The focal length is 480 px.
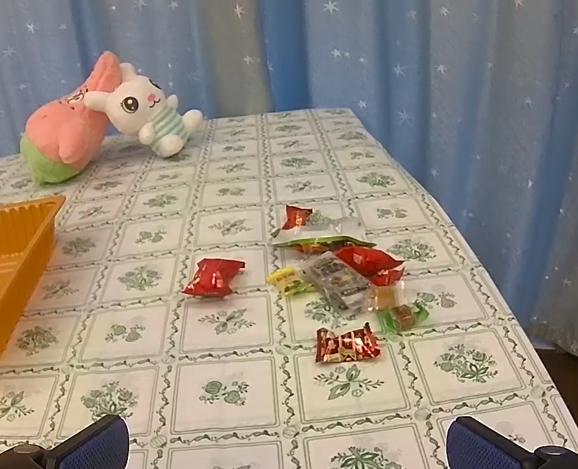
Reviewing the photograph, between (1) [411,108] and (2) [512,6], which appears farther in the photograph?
(1) [411,108]

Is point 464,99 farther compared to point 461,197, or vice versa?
point 461,197

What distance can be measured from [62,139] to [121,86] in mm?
138

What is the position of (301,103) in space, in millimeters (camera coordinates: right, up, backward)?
(28, 296, -1069)

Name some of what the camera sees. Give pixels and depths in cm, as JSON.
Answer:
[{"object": "dark red candy", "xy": [346, 345], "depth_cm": 40.1}, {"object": "separate red packet", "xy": [214, 277], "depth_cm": 47.2}]

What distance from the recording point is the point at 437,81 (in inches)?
38.83

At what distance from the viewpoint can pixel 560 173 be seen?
1.042 m

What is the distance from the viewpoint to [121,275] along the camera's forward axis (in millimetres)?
534

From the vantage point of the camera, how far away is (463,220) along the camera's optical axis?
1.136 meters

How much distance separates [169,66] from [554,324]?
1286 mm

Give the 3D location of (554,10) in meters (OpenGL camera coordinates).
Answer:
(0.522, 0.469, -0.799)

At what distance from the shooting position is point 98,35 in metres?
1.075

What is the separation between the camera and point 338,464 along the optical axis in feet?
1.029

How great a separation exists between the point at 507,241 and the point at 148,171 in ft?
2.716

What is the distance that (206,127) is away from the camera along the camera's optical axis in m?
0.943

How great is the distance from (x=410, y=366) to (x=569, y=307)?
113.9cm

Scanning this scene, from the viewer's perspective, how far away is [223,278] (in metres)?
0.478

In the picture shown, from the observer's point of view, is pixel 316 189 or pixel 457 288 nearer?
pixel 457 288
